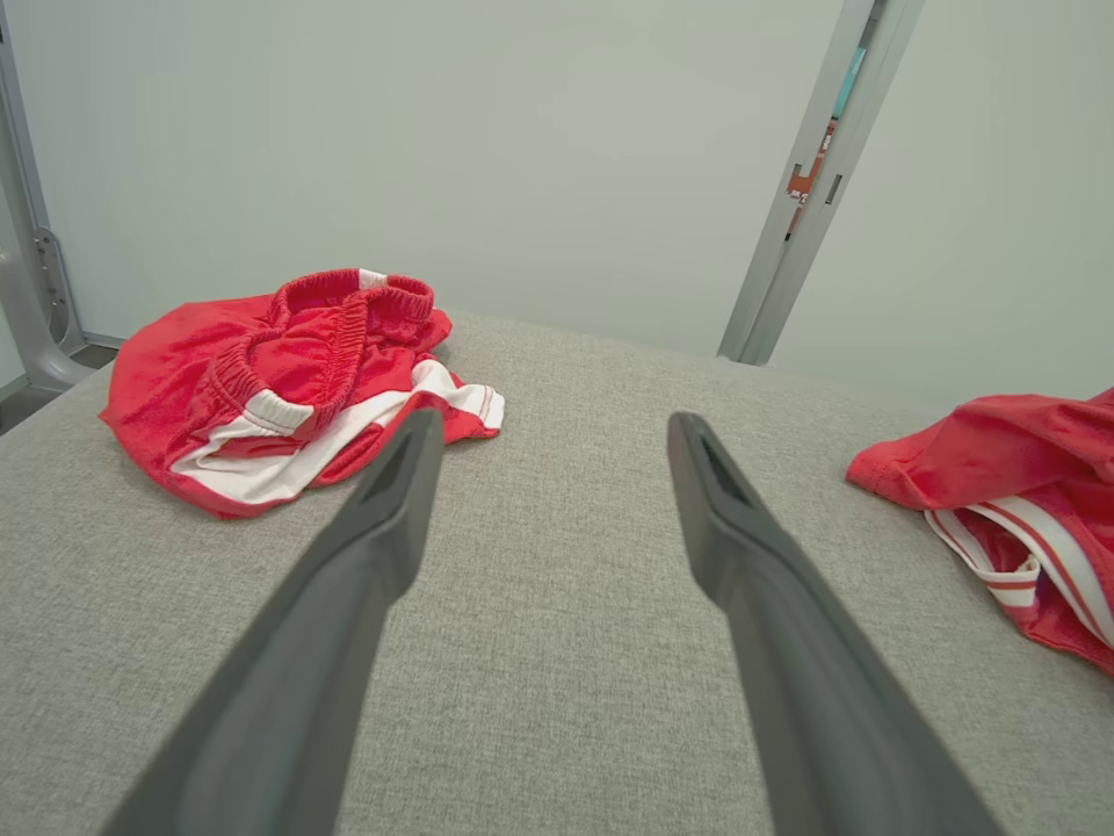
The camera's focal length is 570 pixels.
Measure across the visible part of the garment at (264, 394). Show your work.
Real span ≈ 18.2 cm
Edge pixels: (121, 443), (448, 333)
Span in the image = √((448 − 121)² + (443 − 333)²) = 345 px
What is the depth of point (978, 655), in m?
0.24
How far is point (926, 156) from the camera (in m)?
0.64
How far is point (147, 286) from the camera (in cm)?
81.2
